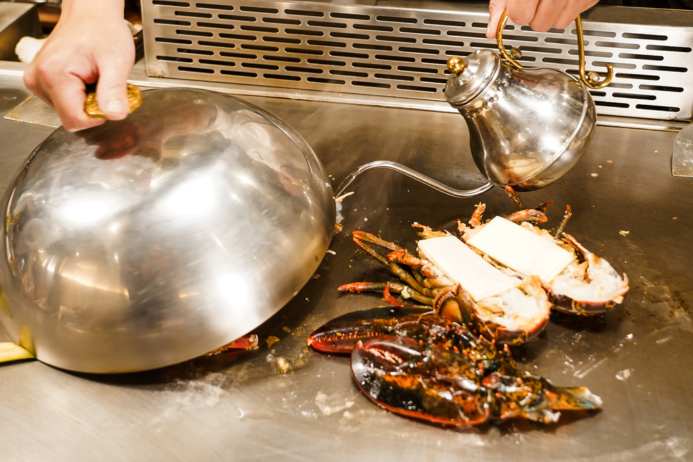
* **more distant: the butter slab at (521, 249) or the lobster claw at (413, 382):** butter slab
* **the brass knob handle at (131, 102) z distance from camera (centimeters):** 51
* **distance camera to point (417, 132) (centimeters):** 82
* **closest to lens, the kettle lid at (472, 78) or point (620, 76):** kettle lid at (472, 78)
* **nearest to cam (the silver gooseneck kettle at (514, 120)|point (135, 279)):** point (135, 279)
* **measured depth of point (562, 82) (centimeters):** 60
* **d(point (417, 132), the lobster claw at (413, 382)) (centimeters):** 39
